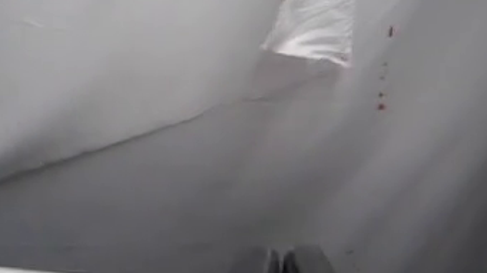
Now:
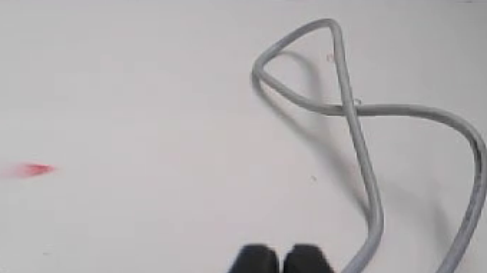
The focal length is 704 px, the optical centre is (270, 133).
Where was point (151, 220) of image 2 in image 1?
out of view
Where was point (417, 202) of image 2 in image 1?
out of view
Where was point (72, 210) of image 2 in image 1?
out of view
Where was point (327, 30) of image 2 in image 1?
out of view
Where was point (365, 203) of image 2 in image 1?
out of view
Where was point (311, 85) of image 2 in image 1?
out of view
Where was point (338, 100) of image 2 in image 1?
out of view
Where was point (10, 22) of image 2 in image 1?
out of view
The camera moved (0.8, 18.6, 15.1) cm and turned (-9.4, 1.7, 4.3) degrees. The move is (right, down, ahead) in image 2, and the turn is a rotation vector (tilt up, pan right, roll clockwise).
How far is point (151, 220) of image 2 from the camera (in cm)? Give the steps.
In image 1: out of view, so can't triangulate
Estimated depth ≈ 40.4 cm
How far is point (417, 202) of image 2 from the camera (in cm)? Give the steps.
In image 1: out of view, so can't triangulate
Estimated depth ≈ 42.0 cm
